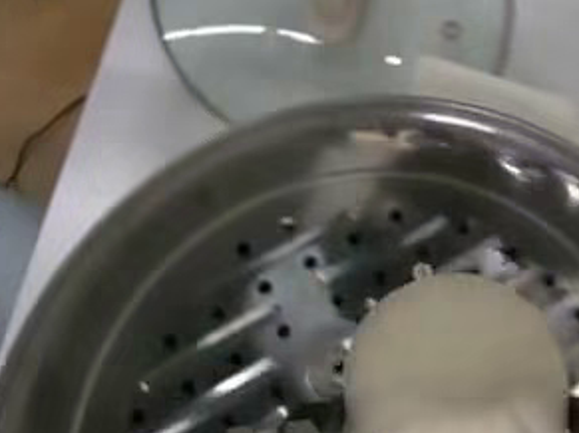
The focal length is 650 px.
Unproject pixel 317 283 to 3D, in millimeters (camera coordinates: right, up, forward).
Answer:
(15, -33, 322)

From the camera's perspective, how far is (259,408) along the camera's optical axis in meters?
0.305

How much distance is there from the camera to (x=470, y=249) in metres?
0.318

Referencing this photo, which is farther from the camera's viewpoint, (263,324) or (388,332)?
(263,324)

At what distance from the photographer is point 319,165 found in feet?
1.068

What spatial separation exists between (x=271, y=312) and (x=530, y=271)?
129mm

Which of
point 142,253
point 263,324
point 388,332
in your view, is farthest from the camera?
point 263,324

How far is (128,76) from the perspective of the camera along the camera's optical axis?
1.745 ft

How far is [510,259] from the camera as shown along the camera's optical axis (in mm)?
314

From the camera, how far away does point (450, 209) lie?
1.070ft

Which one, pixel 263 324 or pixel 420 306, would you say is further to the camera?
pixel 263 324

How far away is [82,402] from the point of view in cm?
30.1

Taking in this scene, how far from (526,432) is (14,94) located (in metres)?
1.385

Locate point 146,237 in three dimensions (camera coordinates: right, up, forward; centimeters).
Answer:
(-5.6, -0.9, 28.2)

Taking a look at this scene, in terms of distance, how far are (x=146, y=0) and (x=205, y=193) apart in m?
0.310

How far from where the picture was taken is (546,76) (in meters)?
0.507

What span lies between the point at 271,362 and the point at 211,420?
3.7cm

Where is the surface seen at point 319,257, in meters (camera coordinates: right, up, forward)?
(0.016, -0.020, 0.325)

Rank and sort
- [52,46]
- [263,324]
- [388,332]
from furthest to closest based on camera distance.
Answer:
[52,46], [263,324], [388,332]

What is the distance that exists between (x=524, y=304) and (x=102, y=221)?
159mm

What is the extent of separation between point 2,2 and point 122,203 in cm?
138.2

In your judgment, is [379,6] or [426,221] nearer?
[426,221]

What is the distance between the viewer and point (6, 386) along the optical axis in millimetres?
248
